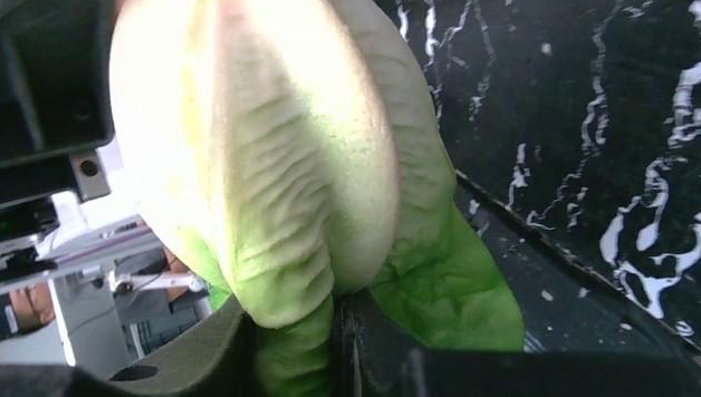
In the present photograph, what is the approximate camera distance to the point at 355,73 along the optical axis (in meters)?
0.096

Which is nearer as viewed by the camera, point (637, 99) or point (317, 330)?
point (317, 330)

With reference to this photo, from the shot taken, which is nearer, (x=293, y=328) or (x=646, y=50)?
(x=293, y=328)

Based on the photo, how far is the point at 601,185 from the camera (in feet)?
0.766

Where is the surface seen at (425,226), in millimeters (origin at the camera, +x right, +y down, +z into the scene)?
(19, 7, 124)

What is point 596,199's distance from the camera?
0.237 meters

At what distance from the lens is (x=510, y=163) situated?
0.285m

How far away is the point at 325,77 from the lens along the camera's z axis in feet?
0.316

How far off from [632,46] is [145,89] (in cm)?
19.1

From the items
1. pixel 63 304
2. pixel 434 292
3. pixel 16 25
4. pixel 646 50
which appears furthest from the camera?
pixel 63 304

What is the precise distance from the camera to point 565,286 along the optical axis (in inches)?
10.76

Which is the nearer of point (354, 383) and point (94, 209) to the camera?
point (354, 383)

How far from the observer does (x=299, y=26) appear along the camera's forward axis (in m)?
0.096

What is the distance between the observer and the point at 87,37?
4.69 inches

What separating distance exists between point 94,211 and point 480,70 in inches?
14.16

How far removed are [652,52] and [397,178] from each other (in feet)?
0.495

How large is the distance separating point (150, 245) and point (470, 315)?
730 mm

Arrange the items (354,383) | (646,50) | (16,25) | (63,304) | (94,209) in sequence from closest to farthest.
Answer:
(354,383) < (16,25) < (646,50) < (94,209) < (63,304)

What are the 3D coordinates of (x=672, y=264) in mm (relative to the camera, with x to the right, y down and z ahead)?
(138, 29, 210)

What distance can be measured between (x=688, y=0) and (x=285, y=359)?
0.188 meters

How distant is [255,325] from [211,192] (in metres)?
0.030

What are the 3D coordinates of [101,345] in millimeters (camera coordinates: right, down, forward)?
(-516, 303, 957)

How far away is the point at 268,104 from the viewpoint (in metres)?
0.095
